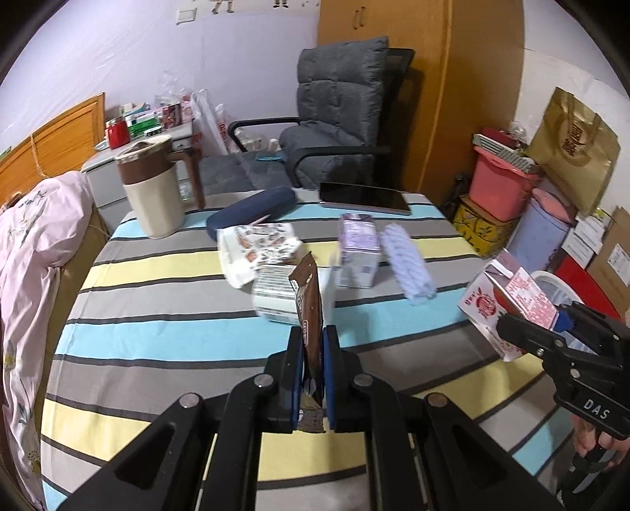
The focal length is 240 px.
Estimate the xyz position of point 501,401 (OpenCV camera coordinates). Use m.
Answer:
(0.181, 0.126, 0.153)

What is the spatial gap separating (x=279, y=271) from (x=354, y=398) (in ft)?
0.453

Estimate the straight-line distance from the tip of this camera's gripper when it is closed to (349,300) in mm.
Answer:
118

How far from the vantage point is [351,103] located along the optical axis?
1.505 ft

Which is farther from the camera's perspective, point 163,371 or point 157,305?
point 157,305

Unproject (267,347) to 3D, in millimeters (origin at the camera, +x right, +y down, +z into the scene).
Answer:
(-38, 66, 198)

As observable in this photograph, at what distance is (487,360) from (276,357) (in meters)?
0.222

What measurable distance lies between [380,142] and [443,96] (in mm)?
246

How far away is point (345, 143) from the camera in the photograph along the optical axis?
54.4 cm

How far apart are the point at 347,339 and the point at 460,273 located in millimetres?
189

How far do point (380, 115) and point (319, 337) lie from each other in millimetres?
546

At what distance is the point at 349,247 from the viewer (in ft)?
0.734

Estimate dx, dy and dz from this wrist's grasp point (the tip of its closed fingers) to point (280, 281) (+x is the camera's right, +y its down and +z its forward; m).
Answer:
(-0.025, -0.026, 0.059)

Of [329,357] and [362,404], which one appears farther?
[329,357]

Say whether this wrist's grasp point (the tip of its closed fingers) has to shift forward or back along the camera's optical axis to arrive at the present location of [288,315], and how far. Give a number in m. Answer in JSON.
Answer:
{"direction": "forward", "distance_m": 0.059}

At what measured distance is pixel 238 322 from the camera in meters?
0.214

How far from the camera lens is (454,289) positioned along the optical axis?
0.851 ft

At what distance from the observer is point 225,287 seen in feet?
0.798

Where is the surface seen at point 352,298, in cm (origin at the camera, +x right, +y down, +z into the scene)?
(4.2, 2.9, 24.4)

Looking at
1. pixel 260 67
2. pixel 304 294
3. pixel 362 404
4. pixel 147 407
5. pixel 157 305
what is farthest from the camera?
pixel 260 67

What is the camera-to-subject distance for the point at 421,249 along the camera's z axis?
0.313 meters

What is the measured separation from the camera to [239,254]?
254 mm

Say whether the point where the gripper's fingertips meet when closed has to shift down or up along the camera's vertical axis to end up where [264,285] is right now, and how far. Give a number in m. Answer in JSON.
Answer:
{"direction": "up", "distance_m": 0.023}

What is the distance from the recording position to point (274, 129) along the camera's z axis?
1.004 meters

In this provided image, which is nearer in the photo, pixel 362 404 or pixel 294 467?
pixel 362 404

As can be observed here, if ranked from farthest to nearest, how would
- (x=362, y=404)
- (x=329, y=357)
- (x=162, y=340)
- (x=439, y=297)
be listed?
1. (x=439, y=297)
2. (x=162, y=340)
3. (x=329, y=357)
4. (x=362, y=404)

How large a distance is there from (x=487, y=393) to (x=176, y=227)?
428 millimetres
